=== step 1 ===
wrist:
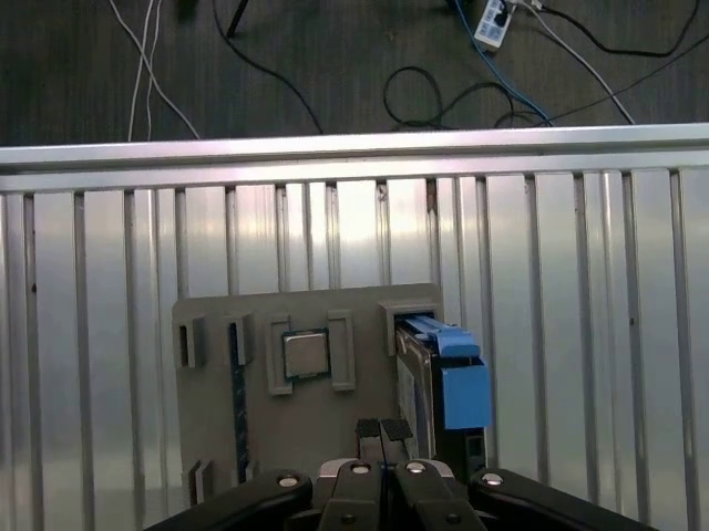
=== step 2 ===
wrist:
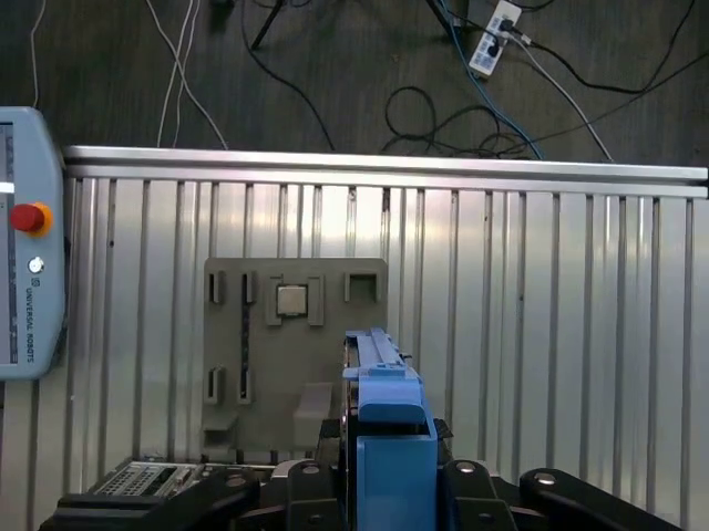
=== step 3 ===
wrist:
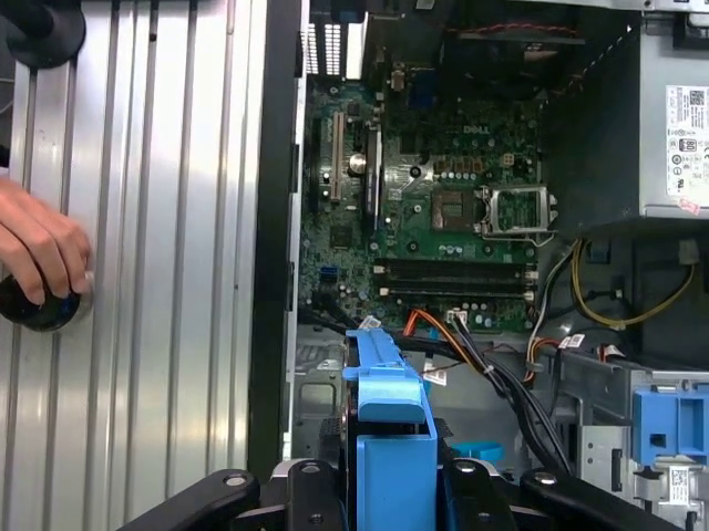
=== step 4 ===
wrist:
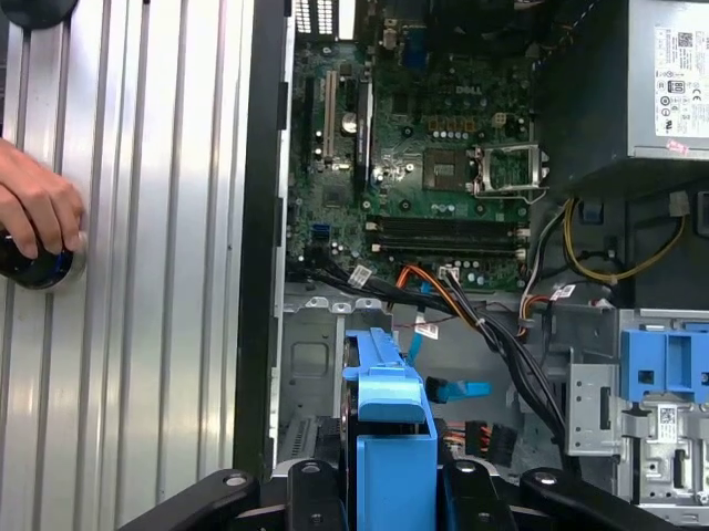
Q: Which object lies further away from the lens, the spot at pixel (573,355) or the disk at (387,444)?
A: spot at pixel (573,355)
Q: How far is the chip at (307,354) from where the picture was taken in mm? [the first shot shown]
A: 329
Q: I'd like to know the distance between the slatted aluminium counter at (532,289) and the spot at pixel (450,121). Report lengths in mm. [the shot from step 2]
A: 984
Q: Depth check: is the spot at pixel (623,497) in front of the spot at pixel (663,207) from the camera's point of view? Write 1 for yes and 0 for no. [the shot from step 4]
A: 1
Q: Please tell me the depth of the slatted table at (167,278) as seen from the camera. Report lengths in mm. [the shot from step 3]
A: 447
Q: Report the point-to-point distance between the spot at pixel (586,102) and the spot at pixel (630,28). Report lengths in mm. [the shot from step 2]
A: 283
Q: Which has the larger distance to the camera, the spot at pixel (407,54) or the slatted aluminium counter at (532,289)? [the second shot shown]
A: spot at pixel (407,54)
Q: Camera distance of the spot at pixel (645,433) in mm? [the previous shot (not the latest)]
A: 283
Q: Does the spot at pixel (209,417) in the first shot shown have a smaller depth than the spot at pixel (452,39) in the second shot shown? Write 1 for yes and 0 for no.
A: 1
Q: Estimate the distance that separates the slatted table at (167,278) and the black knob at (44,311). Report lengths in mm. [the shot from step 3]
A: 109
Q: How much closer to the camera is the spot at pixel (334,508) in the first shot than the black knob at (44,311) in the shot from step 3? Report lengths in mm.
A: 303
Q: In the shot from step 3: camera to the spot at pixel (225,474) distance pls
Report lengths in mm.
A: 107
